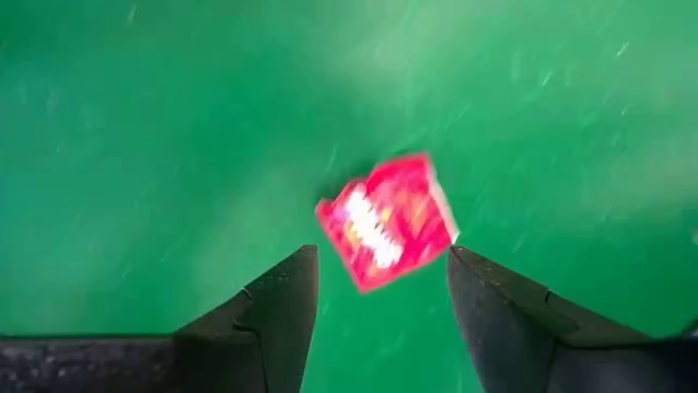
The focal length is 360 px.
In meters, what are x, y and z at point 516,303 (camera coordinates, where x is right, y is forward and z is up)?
(0.033, 0.069, -0.021)

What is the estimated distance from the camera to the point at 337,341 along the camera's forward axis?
25.1 cm

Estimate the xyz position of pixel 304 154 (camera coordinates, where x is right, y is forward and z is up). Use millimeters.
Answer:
(-25, 200, 23)

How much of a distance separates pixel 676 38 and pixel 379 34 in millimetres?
199

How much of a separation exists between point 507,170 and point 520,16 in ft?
0.298

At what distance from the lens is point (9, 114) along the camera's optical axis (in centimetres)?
16.5

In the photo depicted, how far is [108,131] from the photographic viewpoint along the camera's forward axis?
0.176m

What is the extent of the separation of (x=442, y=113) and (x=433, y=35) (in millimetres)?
43

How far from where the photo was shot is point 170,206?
0.194 metres

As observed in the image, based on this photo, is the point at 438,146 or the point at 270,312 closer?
the point at 270,312

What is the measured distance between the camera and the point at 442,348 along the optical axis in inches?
10.83

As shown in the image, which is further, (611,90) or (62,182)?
(611,90)

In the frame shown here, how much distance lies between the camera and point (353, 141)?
0.203 meters

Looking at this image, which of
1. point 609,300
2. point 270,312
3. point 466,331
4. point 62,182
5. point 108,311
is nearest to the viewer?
point 270,312

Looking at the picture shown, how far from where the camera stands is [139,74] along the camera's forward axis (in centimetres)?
17.0

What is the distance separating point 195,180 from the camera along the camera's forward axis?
0.631 feet

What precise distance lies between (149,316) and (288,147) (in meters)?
0.134
